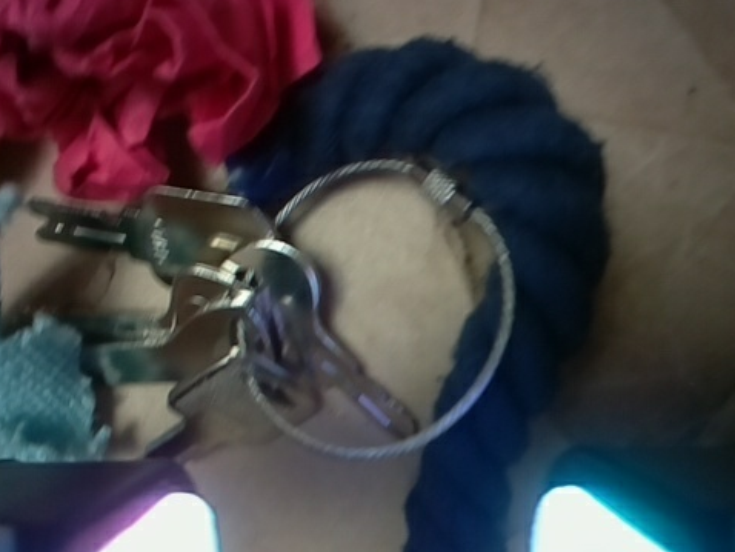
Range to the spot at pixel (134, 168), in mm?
87 millimetres

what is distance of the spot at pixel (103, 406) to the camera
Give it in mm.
104 millimetres

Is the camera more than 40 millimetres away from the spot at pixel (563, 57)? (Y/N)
Y

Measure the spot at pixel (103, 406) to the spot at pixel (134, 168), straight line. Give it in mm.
52 millimetres

